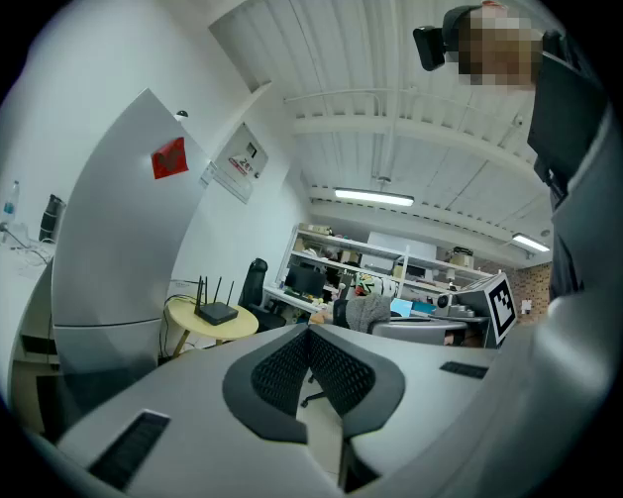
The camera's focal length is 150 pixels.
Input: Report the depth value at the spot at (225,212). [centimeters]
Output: 113.7
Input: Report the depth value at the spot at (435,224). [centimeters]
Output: 280.9
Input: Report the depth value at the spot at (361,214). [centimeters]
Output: 326.6
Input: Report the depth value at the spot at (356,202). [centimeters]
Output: 321.1
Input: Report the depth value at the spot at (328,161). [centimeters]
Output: 228.3
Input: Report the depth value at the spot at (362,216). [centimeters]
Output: 325.4
